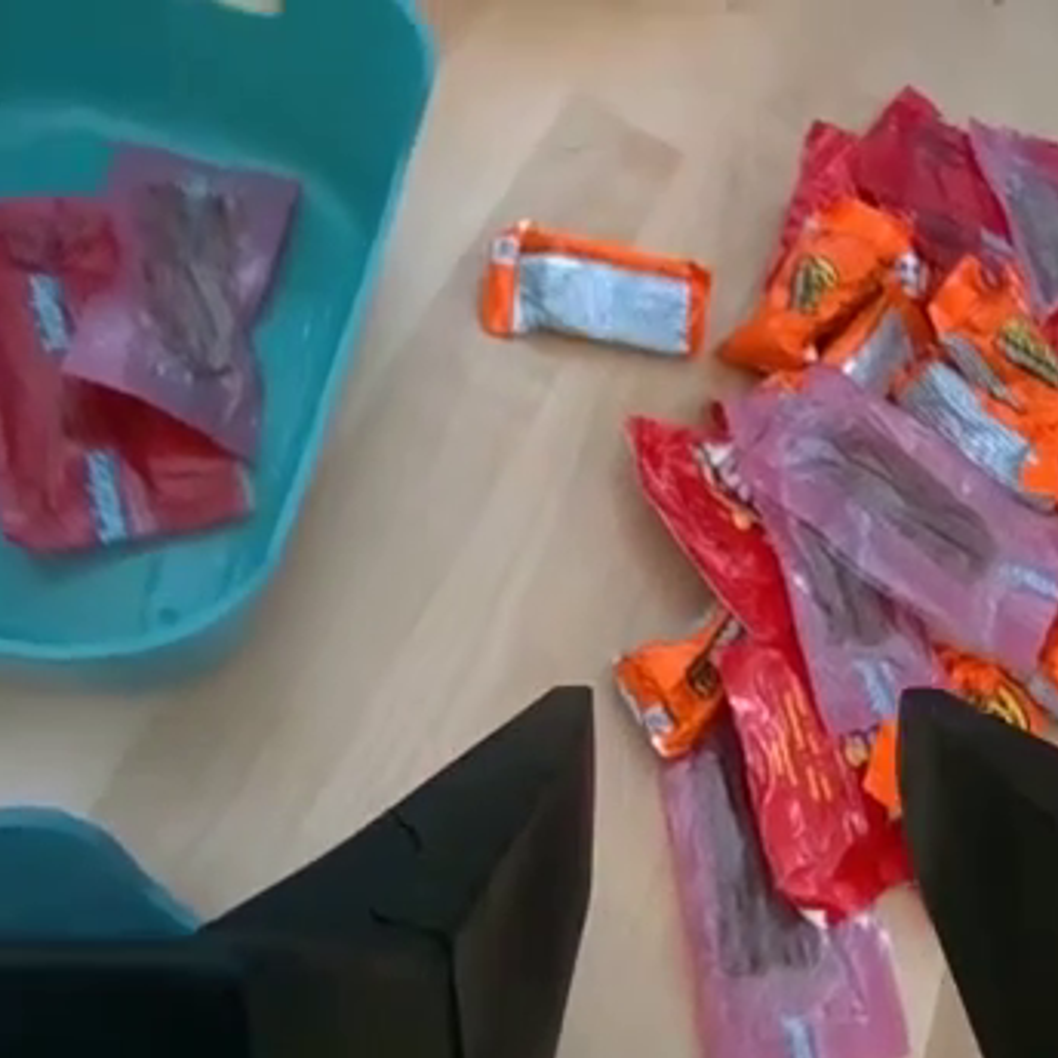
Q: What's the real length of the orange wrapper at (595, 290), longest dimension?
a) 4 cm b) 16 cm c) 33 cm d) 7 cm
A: d)
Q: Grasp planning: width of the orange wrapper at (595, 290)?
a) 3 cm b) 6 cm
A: a)
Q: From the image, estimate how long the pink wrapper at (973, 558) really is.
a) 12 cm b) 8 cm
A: a)
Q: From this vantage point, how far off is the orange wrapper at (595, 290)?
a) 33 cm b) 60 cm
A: a)
